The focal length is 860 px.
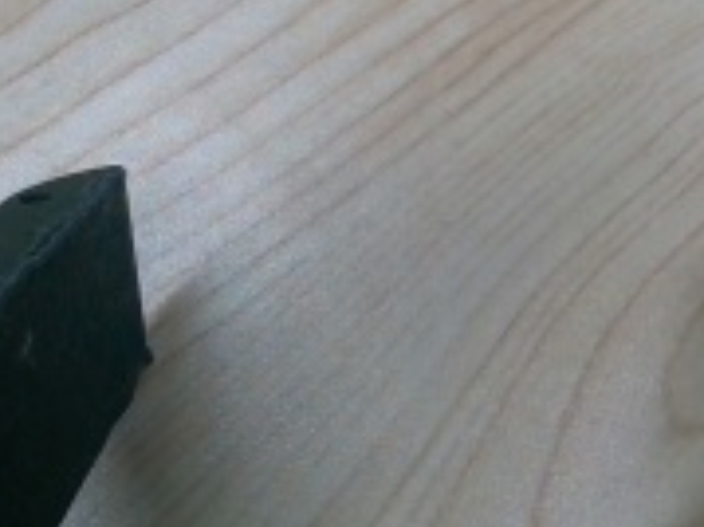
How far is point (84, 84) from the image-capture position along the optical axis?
121 mm

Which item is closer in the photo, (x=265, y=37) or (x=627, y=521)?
(x=627, y=521)

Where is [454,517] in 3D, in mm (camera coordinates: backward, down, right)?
(-96, 28, 12)

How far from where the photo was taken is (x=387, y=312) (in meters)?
0.106

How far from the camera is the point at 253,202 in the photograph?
113 mm

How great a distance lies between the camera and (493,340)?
10.4 cm

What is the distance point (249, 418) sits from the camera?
0.334 feet

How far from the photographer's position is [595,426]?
0.324ft

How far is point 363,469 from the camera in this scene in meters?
0.099

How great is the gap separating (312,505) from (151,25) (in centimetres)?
7.1

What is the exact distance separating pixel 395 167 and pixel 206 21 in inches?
1.42

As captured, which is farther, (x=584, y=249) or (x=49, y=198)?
(x=584, y=249)

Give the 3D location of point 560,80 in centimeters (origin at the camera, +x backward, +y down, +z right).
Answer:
(-11.7, -2.6, 2.9)

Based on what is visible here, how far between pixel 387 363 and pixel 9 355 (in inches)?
1.82

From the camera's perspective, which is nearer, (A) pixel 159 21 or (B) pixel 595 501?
(B) pixel 595 501

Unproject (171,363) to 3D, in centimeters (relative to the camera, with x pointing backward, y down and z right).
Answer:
(-10.5, 1.2, -2.2)

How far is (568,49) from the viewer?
0.119 metres

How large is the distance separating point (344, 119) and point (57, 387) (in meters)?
0.056

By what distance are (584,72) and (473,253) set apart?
0.032 m

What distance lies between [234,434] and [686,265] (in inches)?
2.35

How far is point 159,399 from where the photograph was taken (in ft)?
0.339
